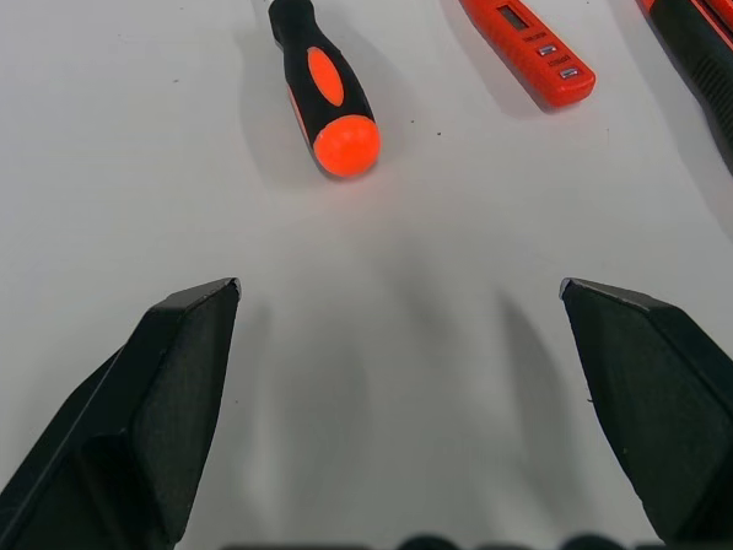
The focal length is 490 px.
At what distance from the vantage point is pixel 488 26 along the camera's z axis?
0.183m

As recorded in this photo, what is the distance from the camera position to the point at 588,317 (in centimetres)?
9.5

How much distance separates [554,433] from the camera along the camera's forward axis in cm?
12.2

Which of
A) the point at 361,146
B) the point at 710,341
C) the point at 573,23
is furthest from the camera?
the point at 573,23

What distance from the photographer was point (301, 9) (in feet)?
0.557

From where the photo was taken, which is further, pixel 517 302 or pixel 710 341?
pixel 517 302

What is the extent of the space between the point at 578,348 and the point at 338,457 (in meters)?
0.062

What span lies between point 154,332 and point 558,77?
15.4 cm

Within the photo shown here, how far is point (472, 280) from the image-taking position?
0.140 metres

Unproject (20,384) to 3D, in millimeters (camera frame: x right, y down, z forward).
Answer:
(-91, 29, 126)

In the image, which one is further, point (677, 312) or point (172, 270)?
point (172, 270)

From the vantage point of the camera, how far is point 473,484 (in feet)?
0.382

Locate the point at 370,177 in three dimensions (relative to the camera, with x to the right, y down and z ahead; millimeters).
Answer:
(1, -31, 156)

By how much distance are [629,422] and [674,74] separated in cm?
15.2

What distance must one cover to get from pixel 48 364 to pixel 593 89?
0.635ft

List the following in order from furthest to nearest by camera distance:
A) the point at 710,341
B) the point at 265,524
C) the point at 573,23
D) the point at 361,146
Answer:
1. the point at 573,23
2. the point at 361,146
3. the point at 265,524
4. the point at 710,341

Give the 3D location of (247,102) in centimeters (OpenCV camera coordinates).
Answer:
(-4.2, -6.0, 16.9)

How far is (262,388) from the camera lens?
126mm

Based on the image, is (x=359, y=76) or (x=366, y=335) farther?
(x=359, y=76)

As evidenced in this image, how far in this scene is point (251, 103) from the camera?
16.9 centimetres

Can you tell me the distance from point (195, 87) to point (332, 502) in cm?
14.4

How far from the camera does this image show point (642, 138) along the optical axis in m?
0.162

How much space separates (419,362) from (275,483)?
1.83 inches
